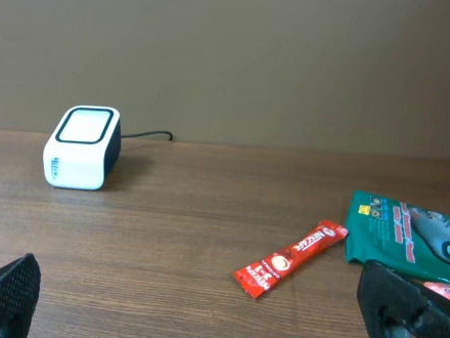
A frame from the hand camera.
The alignment correction needed for the red sachet at x=258, y=277 in the end effector's frame is 6 cm right and 18 cm down.
Distance from the fingertips to the teal packet: 38 cm.
The red sachet at x=258, y=277 has a depth from the camera of 33 cm.
